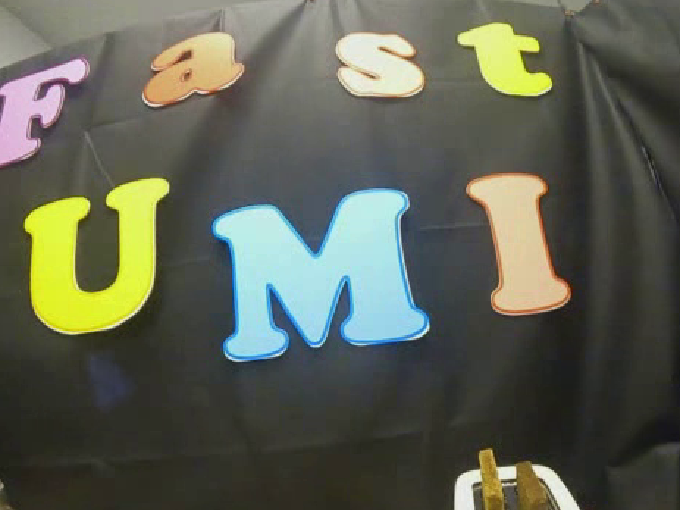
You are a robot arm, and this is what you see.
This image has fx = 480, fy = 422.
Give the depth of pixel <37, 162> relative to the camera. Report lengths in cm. 84.9cm
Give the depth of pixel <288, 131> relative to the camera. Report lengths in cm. 89.3cm
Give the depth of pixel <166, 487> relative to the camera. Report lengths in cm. 68.1cm
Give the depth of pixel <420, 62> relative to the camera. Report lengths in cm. 98.3cm
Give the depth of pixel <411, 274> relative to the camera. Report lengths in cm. 80.6cm
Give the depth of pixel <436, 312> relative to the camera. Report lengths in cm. 78.4cm
